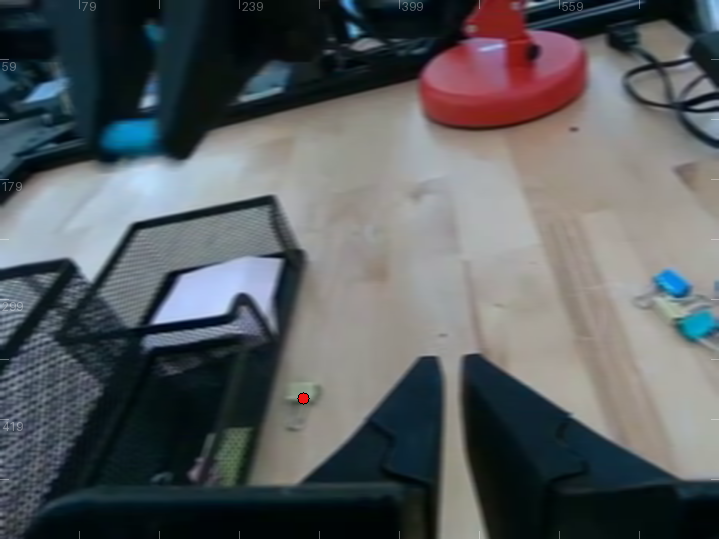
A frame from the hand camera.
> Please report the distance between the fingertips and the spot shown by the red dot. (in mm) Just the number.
159
